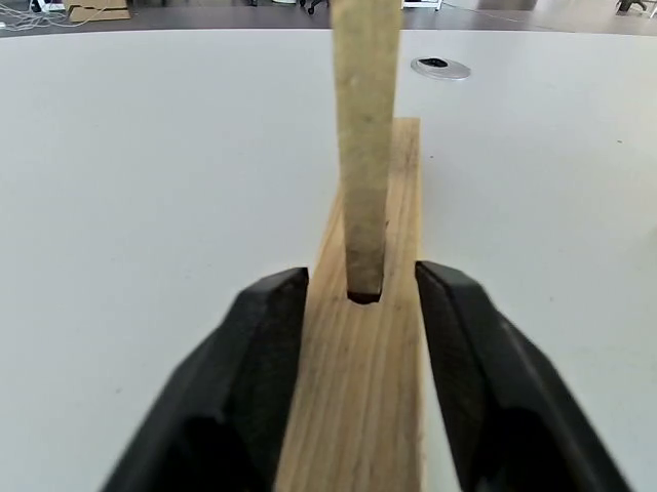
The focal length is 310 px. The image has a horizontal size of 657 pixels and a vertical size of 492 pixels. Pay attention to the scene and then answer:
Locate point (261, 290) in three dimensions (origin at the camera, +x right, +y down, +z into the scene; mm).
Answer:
(-20, 7, 74)

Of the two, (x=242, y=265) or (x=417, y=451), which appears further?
(x=242, y=265)

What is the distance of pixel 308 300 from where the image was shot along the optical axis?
0.10 metres

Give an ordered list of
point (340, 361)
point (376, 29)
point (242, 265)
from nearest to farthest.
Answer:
point (376, 29), point (340, 361), point (242, 265)

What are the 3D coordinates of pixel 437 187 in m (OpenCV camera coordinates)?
(0.056, -0.044, 0.183)

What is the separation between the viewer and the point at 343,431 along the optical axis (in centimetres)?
8.2

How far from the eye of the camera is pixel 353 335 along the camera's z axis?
97mm

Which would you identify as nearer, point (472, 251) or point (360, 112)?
point (360, 112)

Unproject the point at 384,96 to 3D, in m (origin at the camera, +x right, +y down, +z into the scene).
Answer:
(0.009, -0.037, 0.070)

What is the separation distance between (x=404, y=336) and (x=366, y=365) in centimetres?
1.6

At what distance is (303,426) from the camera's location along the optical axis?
0.265ft

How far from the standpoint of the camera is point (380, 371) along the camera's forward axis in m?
0.09

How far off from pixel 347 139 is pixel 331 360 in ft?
0.20

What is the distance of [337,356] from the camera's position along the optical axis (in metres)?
0.09

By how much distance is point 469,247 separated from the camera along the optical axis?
0.503 feet

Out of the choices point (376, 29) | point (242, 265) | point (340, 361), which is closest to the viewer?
point (376, 29)

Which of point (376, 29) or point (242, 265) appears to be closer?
point (376, 29)

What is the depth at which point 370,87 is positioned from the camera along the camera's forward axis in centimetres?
6.9

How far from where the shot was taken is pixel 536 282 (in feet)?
0.47

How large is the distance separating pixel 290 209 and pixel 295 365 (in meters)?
0.10

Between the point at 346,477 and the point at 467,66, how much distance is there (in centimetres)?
39.0

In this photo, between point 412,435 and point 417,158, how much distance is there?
0.442ft
